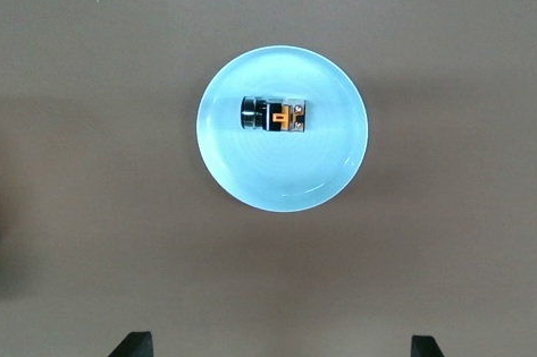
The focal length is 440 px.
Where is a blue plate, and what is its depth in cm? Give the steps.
Pixel: (324, 163)
Opposite edges: (221, 68), (342, 189)
Size in the image = sqrt((342 - 221)**2 + (189 - 68)**2) = 171 px
Actual size ~ 18.6 cm
Depth = focal length * actual size / size in the image = 440 * 18.6 / 171 = 47.9 cm
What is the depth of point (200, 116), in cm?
47.1
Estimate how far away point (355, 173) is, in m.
0.503
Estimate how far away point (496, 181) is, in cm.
52.4
